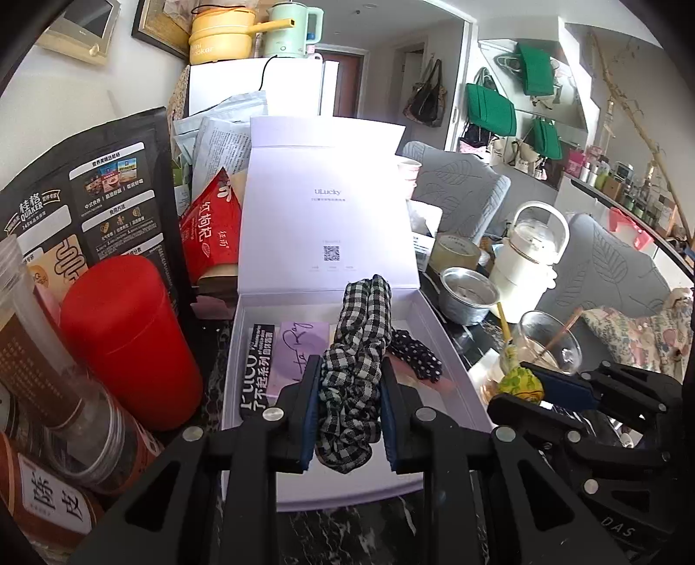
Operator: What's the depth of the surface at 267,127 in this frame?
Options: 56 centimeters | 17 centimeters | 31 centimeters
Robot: 31 centimeters
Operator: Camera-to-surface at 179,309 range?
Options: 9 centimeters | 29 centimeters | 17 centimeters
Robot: 29 centimeters
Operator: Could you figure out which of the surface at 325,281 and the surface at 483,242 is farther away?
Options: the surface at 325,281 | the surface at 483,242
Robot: the surface at 483,242
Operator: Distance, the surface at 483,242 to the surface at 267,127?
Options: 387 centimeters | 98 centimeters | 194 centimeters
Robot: 194 centimeters
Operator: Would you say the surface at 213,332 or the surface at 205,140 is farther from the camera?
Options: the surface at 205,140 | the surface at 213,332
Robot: the surface at 205,140
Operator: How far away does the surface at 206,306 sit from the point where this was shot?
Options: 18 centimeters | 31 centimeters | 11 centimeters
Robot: 31 centimeters
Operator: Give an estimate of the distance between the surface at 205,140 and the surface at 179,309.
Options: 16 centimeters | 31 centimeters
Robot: 31 centimeters
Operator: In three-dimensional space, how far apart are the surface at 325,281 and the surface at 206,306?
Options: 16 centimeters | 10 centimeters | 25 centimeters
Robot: 16 centimeters
